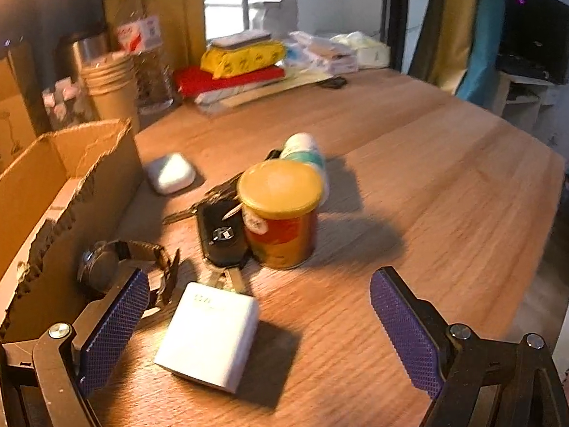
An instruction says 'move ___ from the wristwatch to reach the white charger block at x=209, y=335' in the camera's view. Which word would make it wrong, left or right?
left
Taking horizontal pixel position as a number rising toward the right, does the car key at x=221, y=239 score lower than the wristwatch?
no
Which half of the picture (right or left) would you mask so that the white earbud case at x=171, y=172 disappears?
left
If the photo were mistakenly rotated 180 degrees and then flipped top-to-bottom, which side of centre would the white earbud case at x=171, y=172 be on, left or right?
right
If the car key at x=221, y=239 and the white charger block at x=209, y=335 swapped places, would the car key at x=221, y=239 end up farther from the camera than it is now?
no
